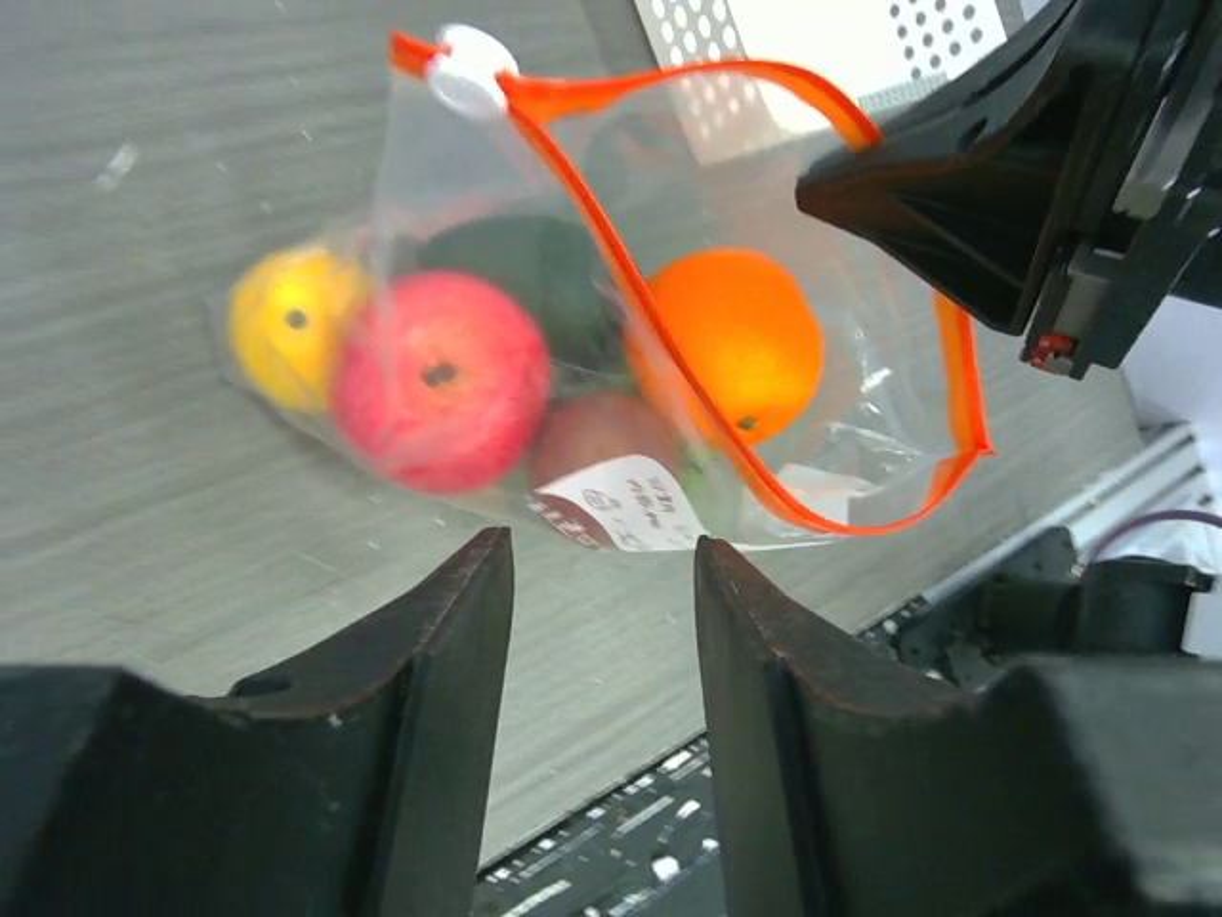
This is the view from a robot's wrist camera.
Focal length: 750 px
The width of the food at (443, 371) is 0.07 metres.
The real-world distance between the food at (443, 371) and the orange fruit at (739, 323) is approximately 0.10 metres.
